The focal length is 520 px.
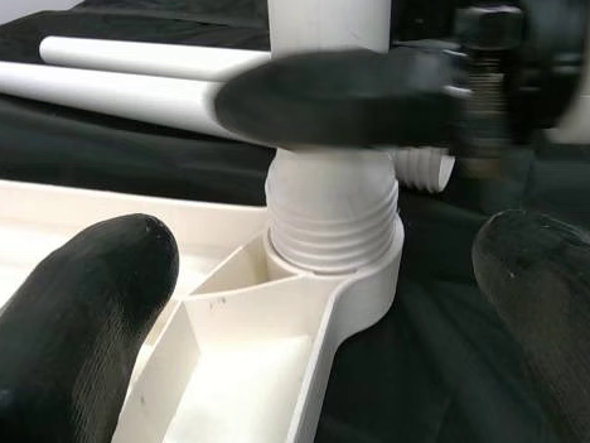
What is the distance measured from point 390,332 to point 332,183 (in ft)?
0.238

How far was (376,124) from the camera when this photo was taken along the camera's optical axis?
0.426ft

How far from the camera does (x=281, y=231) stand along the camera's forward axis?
0.649ft

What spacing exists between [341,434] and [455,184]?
0.473ft

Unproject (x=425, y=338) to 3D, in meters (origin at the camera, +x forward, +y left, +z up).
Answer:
(0.208, -0.052, -0.047)

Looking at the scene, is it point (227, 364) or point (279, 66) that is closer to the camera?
point (279, 66)

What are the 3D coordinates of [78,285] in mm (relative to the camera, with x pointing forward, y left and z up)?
(69, 29, -9)

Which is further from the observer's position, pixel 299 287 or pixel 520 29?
pixel 299 287

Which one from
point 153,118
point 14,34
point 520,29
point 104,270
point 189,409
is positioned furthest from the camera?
point 14,34

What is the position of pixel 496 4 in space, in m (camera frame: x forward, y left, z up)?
(0.129, -0.051, 0.055)

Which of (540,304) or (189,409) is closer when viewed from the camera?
(540,304)

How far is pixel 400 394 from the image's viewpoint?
0.191 meters

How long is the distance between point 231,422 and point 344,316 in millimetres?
57

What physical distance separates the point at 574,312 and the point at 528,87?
80 millimetres

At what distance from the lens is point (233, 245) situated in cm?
23.4

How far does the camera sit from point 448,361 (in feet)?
0.653

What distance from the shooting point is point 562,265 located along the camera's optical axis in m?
0.076

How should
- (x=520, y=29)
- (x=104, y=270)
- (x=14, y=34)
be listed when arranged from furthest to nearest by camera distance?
1. (x=14, y=34)
2. (x=520, y=29)
3. (x=104, y=270)

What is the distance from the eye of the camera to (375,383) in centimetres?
19.5

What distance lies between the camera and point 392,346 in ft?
0.679

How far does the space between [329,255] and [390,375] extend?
0.051m

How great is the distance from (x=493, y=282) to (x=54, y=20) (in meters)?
0.584

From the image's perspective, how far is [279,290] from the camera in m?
0.194
